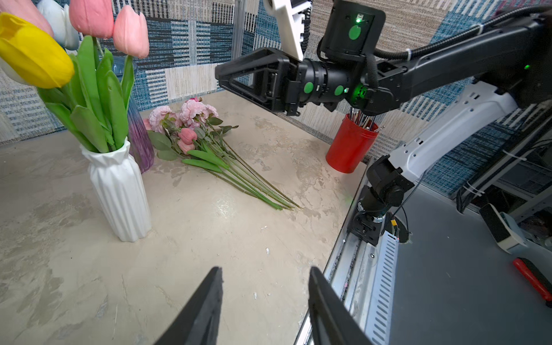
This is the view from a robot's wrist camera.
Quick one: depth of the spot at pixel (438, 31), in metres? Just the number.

0.527

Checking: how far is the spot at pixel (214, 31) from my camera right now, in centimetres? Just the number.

79.2

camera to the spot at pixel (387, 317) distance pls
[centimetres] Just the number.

34.6

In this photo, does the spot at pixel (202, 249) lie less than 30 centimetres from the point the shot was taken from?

No

